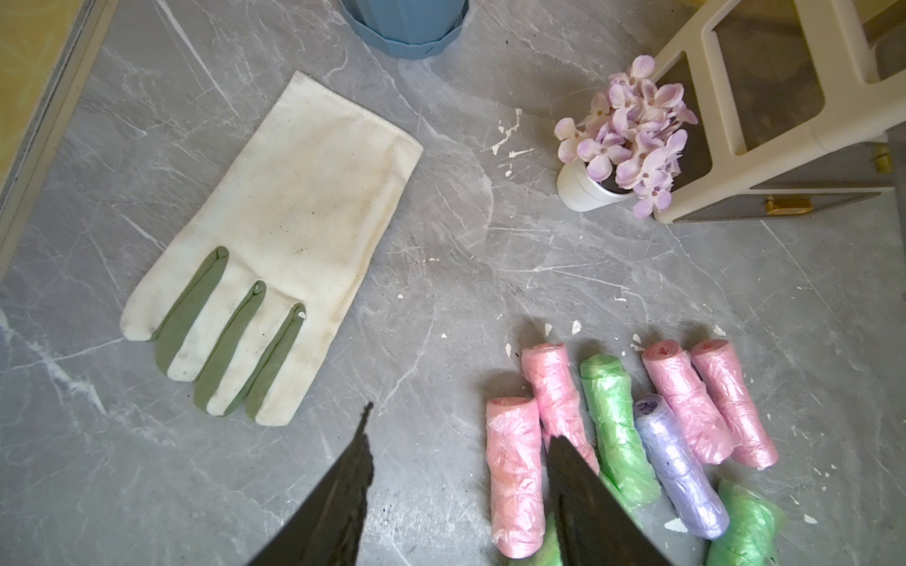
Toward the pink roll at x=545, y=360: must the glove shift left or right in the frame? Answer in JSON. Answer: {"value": "right"}
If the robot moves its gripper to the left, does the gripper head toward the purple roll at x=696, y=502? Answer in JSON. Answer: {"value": false}
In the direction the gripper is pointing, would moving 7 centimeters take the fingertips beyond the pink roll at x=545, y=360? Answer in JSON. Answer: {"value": false}
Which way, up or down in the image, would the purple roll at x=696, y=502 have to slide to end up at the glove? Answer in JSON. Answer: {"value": "up"}
